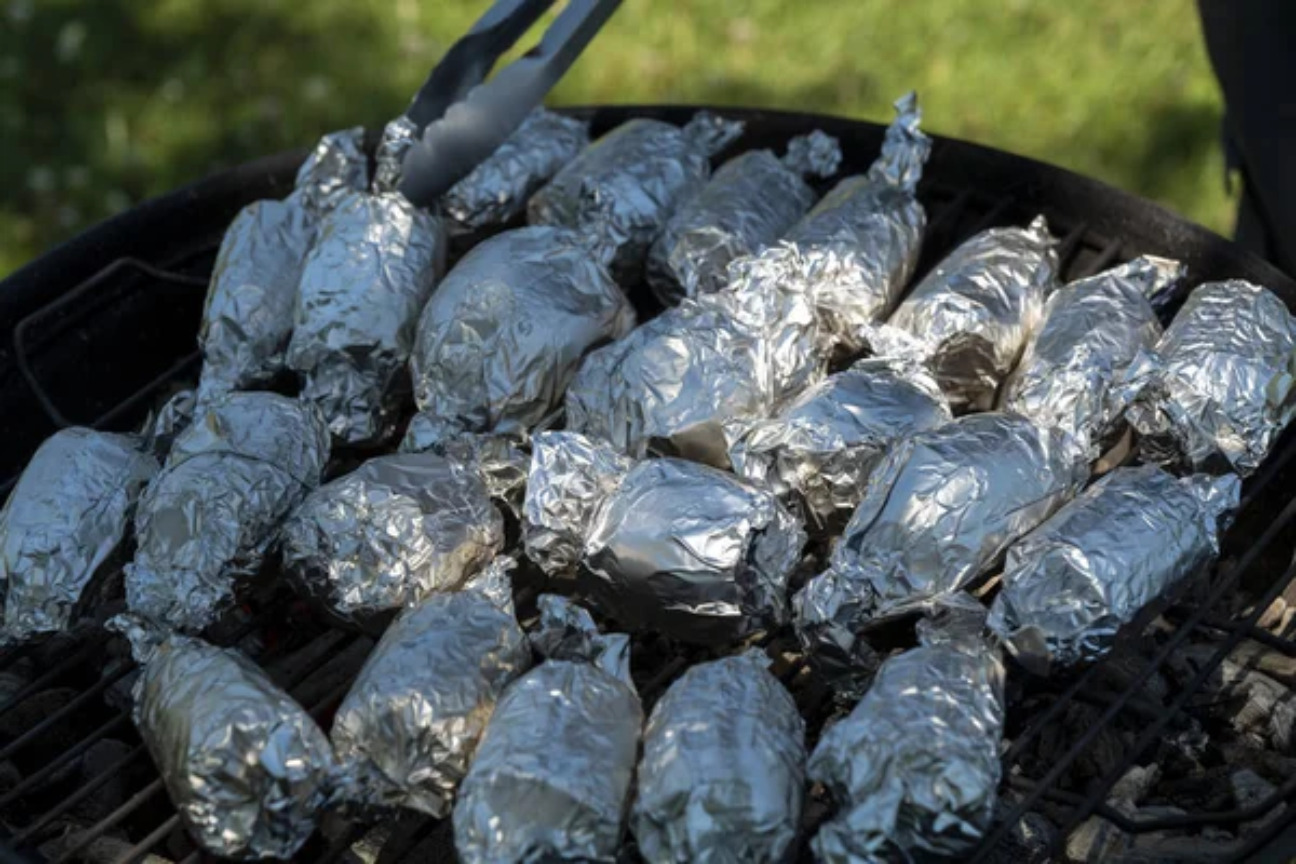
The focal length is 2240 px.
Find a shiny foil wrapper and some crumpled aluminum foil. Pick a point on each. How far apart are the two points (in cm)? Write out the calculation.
Shiny foil wrapper: at (430, 694), depth: about 81.3 cm
Crumpled aluminum foil: at (934, 528), depth: about 85.9 cm
Difference in the image plane: about 19.7 cm
Depth difference = 85.9 - 81.3 = 4.6 cm
Straight-line distance = sqrt(difference in the image plane^2 + depth difference^2) = sqrt(19.7^2 + 4.6^2) = 20.2 cm
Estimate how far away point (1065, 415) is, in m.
0.922
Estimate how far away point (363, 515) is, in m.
0.883
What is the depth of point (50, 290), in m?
1.051
